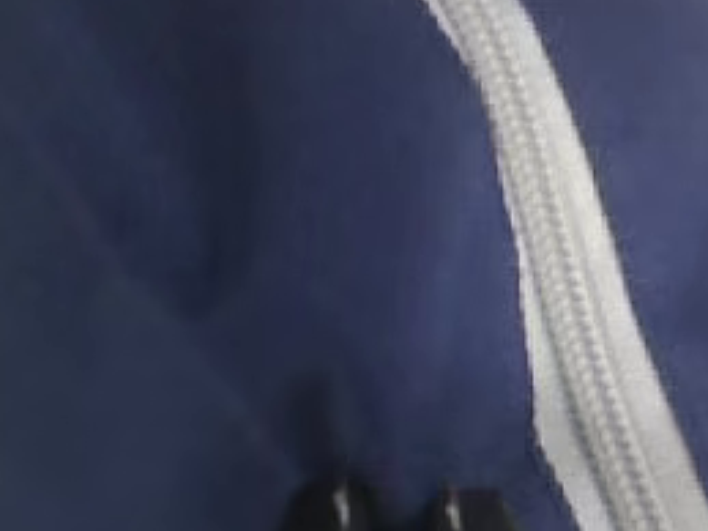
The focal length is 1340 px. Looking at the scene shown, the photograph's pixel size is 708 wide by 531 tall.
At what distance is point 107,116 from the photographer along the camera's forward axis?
12.6cm

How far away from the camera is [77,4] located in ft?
0.423

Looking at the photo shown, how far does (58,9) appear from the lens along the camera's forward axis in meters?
0.129

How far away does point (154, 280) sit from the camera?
0.406 feet
